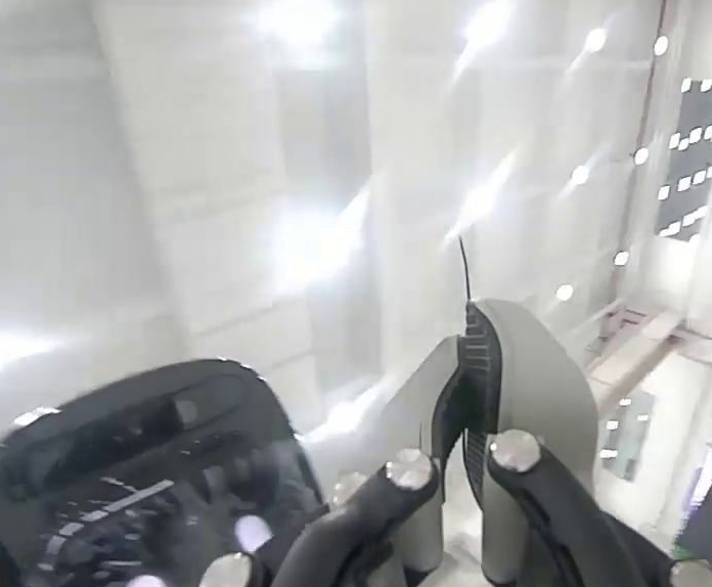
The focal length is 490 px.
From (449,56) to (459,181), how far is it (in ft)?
2.987

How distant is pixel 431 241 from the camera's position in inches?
156.21

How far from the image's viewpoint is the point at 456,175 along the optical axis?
154.93 inches

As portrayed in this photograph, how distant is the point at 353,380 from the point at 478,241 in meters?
1.655

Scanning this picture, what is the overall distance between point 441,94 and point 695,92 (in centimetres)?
358.2

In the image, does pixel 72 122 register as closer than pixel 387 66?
Yes

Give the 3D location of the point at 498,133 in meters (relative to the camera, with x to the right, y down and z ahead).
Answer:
(1.258, -1.375, 4.082)

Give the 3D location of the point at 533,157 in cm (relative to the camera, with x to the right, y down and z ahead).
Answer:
(169.9, -128.3, 440.6)

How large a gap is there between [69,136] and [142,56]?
0.532 m

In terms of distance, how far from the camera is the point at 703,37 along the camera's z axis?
4944mm

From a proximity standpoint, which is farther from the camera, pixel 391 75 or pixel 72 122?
pixel 391 75

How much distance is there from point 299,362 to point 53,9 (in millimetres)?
2230

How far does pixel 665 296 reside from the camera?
5.654 metres

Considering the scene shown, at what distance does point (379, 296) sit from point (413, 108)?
4.520 ft

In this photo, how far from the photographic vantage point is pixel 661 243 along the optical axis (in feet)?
18.342

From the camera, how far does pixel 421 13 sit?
3387 mm

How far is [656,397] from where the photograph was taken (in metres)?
5.240

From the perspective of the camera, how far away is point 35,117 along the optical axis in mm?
2220

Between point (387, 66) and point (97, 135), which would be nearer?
point (97, 135)

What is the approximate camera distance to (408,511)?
2.98 inches

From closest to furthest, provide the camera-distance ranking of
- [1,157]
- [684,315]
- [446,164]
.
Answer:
[1,157] < [446,164] < [684,315]

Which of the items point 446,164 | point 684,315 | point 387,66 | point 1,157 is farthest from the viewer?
point 684,315

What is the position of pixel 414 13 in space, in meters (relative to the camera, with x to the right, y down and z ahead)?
(0.428, -1.887, 3.351)
